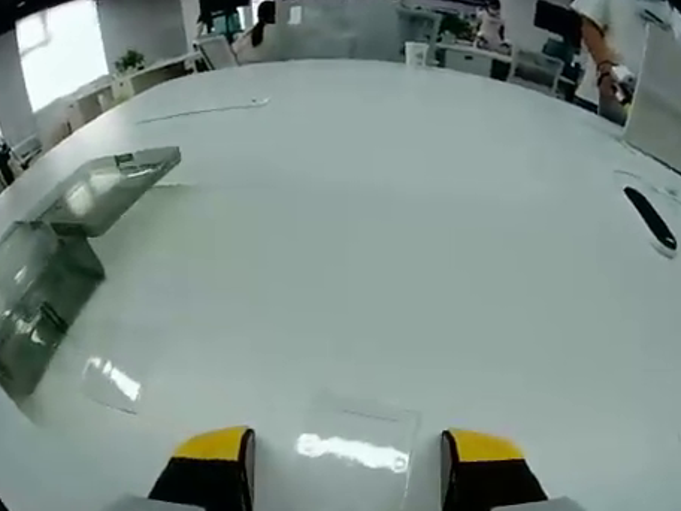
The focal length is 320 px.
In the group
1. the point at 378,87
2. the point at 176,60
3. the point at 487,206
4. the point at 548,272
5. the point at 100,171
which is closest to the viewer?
the point at 548,272

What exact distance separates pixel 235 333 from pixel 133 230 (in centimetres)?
15.5

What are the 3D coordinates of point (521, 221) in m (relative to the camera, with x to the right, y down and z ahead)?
(0.143, -0.030, 0.220)

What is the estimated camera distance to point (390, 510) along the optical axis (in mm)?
88

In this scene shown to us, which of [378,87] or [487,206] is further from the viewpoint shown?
[378,87]

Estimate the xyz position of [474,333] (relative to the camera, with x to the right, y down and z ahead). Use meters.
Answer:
(0.069, 0.039, 0.147)

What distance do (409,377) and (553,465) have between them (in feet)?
0.27

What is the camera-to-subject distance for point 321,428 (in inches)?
4.54

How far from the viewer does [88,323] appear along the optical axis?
6.08 inches

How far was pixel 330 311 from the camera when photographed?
0.527 feet

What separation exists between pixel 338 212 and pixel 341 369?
12.2 cm

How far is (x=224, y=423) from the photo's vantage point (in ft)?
0.38

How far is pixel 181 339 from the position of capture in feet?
0.48

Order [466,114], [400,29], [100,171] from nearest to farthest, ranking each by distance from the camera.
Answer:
[100,171] → [466,114] → [400,29]

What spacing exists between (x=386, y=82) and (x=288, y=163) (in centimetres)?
43.3

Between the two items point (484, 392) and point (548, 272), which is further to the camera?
point (548, 272)

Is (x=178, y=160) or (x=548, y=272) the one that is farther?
(x=178, y=160)

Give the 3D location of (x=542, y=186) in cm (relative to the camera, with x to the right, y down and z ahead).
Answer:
(20.6, -7.7, 27.0)

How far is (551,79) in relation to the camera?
6.527ft

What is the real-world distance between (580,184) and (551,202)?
9.8cm

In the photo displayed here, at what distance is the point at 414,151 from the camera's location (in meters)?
0.31

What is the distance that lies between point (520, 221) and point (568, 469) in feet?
0.60

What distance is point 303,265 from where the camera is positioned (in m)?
0.19
